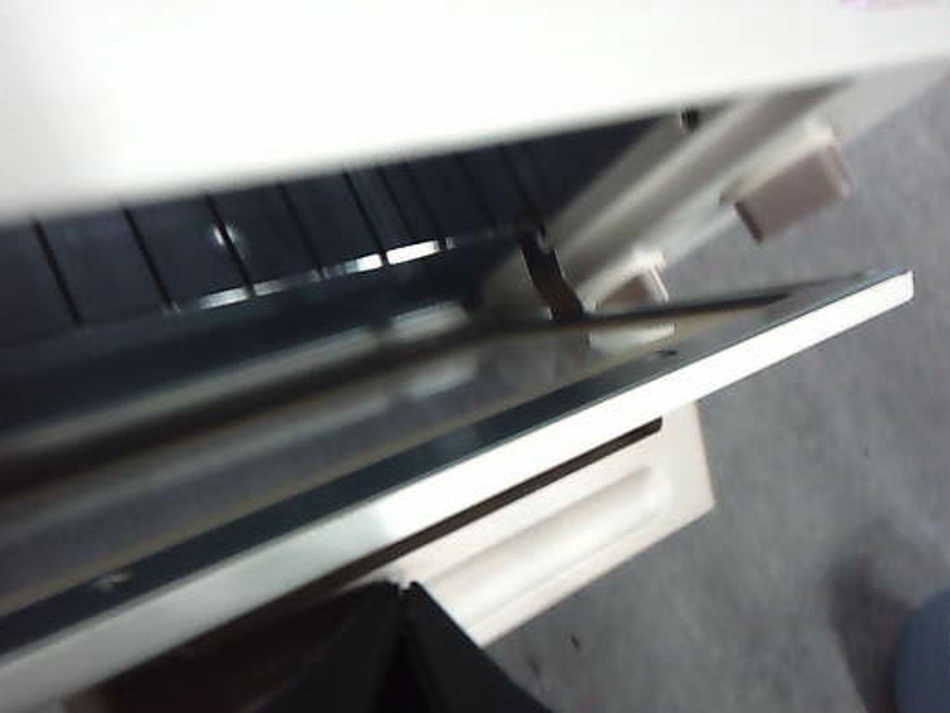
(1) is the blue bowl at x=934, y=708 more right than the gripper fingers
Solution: yes
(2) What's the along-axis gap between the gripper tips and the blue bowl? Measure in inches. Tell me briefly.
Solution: I'd say 8.8 inches.
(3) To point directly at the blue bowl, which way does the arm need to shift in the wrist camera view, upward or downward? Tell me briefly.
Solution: Camera frame says down.
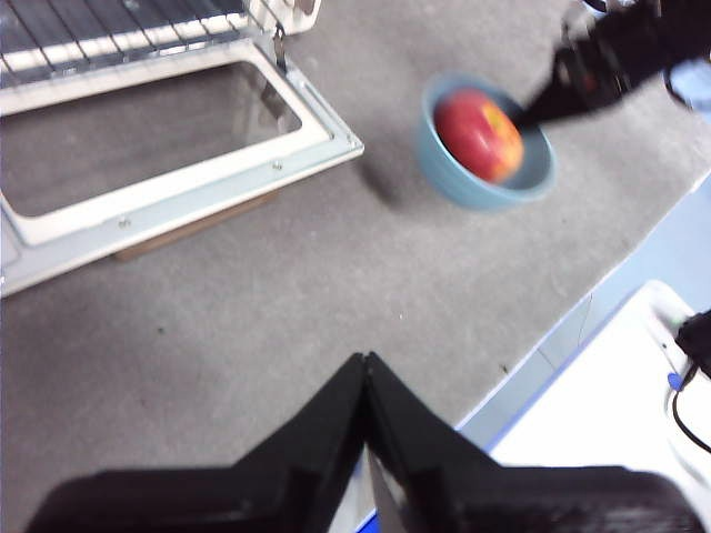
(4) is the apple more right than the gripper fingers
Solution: yes
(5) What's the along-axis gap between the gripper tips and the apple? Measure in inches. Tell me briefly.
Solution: I'd say 12.9 inches.
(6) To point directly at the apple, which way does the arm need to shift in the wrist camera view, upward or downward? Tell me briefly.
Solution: Camera frame says up.
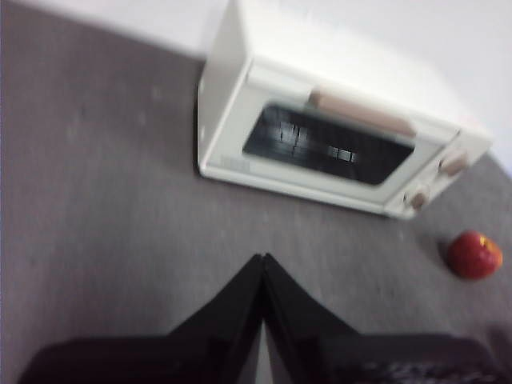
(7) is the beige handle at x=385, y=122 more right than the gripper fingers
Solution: yes
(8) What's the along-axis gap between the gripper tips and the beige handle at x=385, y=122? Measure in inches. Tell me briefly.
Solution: I'd say 12.8 inches.
